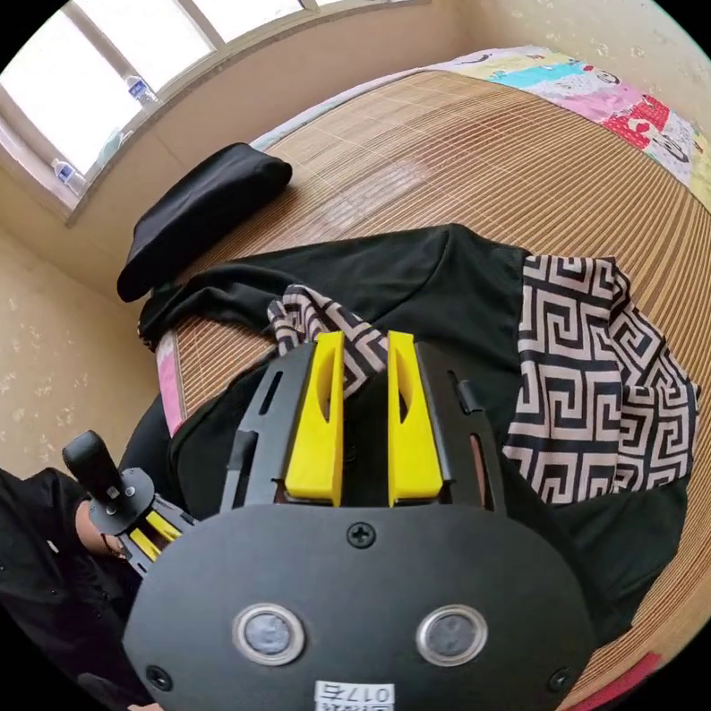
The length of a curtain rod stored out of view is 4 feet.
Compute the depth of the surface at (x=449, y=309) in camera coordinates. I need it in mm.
The camera is 172 millimeters from the surface at (x=449, y=309).
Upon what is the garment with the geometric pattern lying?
The garment is lying on a brown slatted mat.
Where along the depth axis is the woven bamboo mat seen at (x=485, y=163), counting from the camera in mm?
Roughly 220 millimeters from the viewpoint.
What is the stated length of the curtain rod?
4 feet
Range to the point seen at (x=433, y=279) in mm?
Roughly 184 millimeters from the viewpoint.
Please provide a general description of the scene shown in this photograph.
The photograph shows a room with a window and pale, patterned walls, viewed through a wide-angle lens. A dark garment with geometric patterned sections is spread across a slatted surface, and a black item lies near the wall. A black gripper with yellow fingers occupies the foreground, and a similar device is visible at the left beside a person in dark clothing.
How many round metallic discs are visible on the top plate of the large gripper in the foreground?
Two discs
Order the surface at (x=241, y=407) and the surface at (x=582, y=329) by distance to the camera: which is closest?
The surface at (x=582, y=329), by the look of it.
